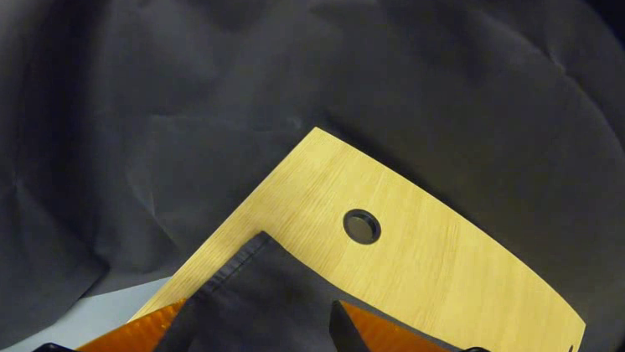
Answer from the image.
Along the camera's viewing axis, the surface at x=349, y=165 is 0.416 m out.
The camera depth at the surface at x=441, y=237 is 0.375 m.
The surface at x=383, y=256 has a depth from the camera of 0.322 m.
The distance between the lens and the surface at x=365, y=348 is 0.091 m.
Along the camera's viewing axis, the surface at x=264, y=326 is 0.209 m out.
The camera sees the surface at x=343, y=333 at a depth of 0.115 m.
